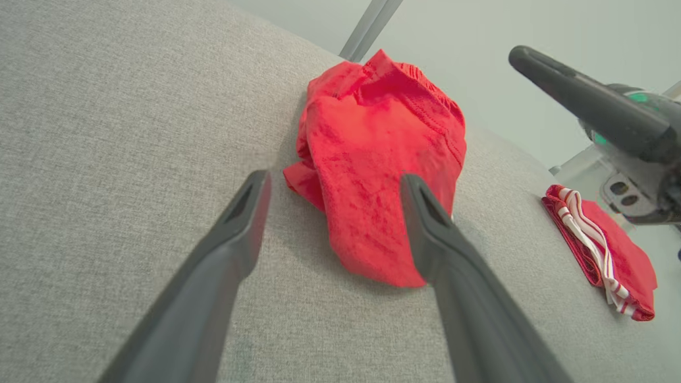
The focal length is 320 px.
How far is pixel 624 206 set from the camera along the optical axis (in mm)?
198

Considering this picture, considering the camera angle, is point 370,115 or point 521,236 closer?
point 370,115

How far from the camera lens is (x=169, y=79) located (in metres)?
0.223

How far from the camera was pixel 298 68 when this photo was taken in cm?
33.6

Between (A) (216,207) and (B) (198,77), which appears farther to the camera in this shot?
(B) (198,77)

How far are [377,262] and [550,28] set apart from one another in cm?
86.7

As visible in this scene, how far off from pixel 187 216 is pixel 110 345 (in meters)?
0.070

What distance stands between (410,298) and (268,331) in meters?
0.109

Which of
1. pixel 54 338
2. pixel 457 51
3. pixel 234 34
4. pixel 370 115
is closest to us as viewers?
pixel 54 338

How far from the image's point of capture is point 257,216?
8.6 cm

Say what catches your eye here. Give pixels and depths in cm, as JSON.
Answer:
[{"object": "garment", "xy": [380, 157], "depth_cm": 19.0}, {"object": "cushion", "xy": [64, 137], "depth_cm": 16.1}]

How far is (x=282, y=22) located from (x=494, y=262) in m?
0.613

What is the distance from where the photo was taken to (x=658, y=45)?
32.48 inches

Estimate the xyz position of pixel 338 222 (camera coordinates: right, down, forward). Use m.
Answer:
(-0.001, 0.017, 0.185)

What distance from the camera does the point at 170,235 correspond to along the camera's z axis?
0.168m

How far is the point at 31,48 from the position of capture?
0.580ft

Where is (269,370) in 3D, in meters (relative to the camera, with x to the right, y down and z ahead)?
(-0.036, 0.091, 0.167)

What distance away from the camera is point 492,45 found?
0.783 m
